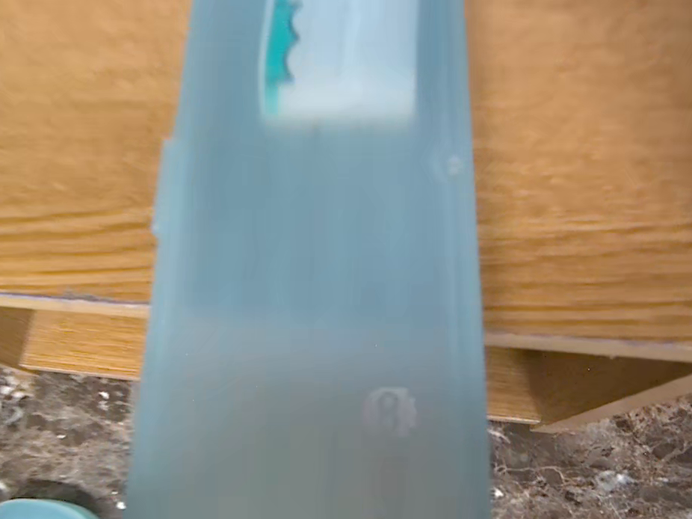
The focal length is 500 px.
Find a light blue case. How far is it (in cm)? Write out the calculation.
Location: (317, 403)
Edges: (153, 295), (479, 298)
Size in pixels = √((479 - 153)² + (298 - 295)²) = 326 px
True size ≈ 7.5 cm
Distance from the camera = focal length × true size / size in pixels = 500 × 7.5 / 326 = 11.5 cm
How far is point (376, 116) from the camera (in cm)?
12.4
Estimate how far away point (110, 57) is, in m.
0.166
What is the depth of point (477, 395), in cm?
10.4
